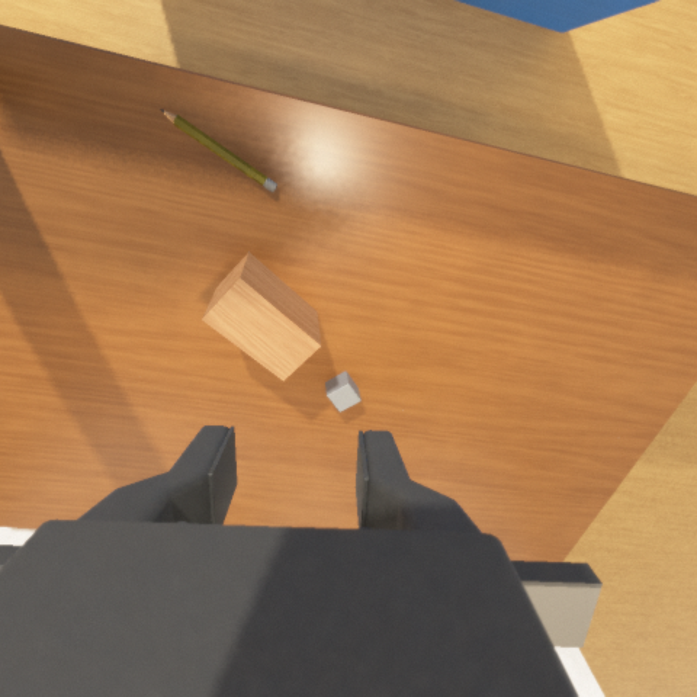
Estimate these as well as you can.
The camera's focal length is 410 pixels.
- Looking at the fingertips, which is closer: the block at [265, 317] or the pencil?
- the block
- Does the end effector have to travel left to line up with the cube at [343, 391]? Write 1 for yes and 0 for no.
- 0
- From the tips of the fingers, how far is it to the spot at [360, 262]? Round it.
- 36 centimeters
